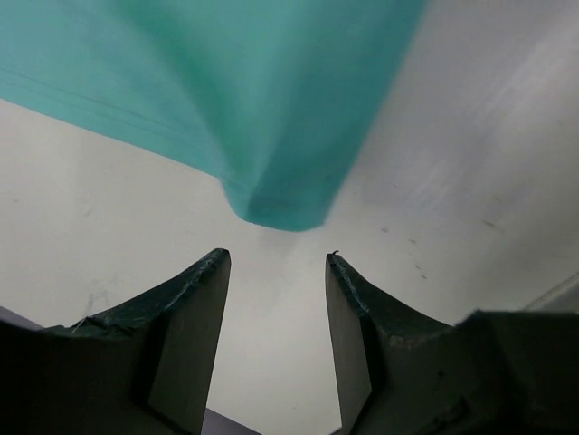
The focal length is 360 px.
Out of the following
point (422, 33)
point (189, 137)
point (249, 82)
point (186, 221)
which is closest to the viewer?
point (422, 33)

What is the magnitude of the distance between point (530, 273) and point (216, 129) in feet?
0.567

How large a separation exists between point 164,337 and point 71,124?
0.542 ft

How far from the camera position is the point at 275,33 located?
14.2 centimetres

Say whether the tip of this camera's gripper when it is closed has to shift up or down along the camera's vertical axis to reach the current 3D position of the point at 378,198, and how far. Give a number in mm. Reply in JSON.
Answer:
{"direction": "up", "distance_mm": 27}

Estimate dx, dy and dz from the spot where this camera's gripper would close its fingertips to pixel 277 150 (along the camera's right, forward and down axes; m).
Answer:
(0.000, 0.023, -0.050)

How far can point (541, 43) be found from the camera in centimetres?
12.5

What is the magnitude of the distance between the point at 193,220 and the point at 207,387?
0.111 meters

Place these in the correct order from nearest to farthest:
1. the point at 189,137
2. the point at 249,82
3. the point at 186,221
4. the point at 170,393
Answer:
the point at 170,393
the point at 249,82
the point at 189,137
the point at 186,221

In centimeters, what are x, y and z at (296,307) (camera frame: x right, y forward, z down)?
(0.4, 23.2, 5.7)

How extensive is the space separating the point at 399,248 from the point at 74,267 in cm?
23.3

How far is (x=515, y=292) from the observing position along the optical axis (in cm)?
18.6

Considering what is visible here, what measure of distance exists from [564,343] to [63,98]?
8.67 inches

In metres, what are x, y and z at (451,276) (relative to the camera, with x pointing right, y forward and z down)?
(0.087, 0.190, 0.030)

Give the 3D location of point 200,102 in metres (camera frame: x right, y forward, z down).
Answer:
(-0.042, 0.167, -0.055)

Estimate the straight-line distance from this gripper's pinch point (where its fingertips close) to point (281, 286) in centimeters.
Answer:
7.9

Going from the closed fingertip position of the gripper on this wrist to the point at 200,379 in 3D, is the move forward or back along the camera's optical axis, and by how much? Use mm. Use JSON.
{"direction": "back", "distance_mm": 41}

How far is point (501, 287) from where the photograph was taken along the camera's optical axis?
0.613 feet

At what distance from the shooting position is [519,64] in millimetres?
130

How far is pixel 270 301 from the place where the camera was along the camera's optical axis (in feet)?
0.770

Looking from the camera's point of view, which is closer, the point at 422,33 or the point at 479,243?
the point at 422,33

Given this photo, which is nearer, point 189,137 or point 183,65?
point 183,65

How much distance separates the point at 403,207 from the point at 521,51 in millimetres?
77

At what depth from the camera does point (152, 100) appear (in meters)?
0.172

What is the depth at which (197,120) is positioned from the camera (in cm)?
17.3

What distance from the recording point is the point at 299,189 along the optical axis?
7.17 inches

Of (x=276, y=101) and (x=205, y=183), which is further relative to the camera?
(x=205, y=183)
